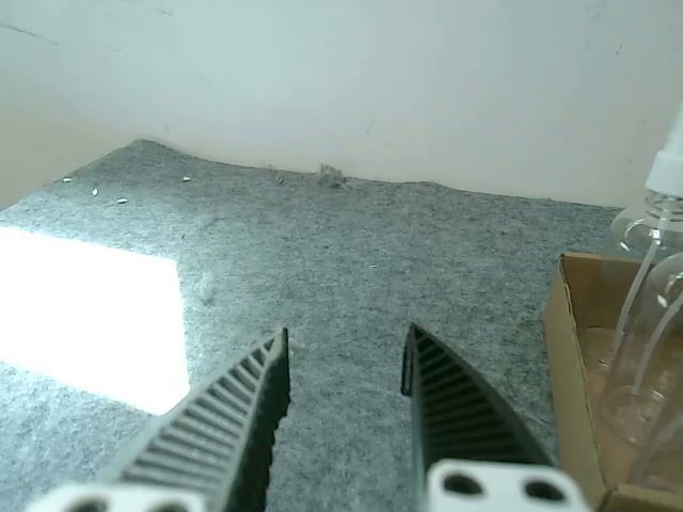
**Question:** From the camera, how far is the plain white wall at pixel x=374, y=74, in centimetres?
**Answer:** 44.2 cm

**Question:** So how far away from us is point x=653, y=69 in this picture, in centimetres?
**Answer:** 36.9 cm

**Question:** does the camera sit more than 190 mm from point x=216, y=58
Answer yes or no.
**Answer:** yes

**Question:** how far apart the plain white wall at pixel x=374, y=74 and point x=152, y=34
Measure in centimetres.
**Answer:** 23.7 cm

